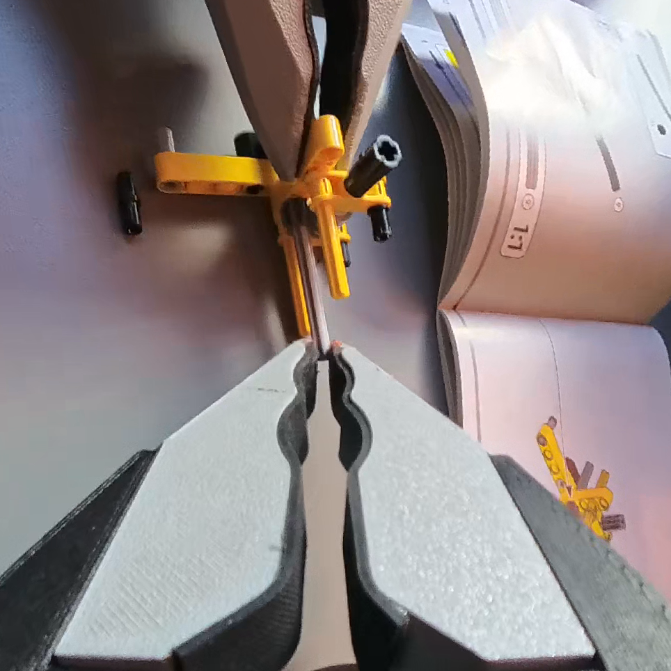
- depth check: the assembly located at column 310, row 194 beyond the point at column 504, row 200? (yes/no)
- No.
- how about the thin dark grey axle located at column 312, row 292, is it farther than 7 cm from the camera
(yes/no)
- Yes.
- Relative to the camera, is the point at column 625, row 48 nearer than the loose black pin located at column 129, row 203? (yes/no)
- No.
